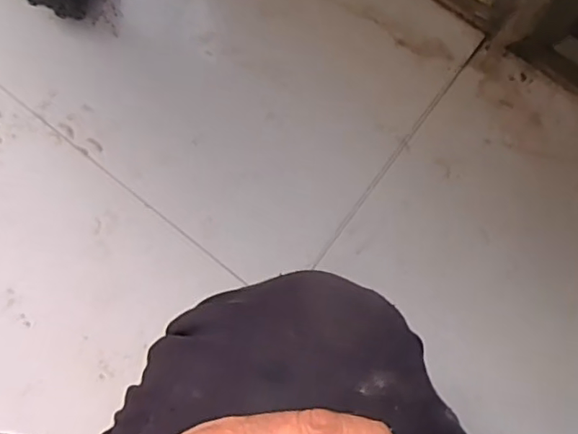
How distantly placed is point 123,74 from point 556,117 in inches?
20.79

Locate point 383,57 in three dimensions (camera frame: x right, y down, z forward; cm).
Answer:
(11.2, -18.8, 59.8)

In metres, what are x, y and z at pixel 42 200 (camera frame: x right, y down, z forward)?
(-0.309, -0.026, 0.729)

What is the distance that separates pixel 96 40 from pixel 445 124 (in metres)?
0.456

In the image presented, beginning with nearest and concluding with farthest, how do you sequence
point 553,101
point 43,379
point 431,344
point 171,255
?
point 553,101
point 431,344
point 171,255
point 43,379

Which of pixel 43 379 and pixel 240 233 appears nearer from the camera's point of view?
pixel 240 233

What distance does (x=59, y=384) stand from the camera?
0.751m

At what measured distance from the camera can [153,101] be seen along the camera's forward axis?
0.690 meters

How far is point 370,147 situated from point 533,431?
1.206 ft

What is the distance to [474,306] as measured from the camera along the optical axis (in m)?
0.601

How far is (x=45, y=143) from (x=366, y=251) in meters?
0.435

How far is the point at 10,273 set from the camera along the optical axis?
762mm

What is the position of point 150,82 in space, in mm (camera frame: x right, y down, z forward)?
(-172, -174, 688)

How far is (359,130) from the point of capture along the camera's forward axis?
2.010ft

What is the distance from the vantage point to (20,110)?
0.740m

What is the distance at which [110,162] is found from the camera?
693 millimetres

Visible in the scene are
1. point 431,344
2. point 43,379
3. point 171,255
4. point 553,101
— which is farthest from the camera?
point 43,379

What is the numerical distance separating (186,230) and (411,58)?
0.339 metres

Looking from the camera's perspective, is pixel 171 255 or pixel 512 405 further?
pixel 171 255

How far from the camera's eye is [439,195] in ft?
1.944

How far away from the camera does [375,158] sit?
0.607 metres

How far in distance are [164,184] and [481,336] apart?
0.415m
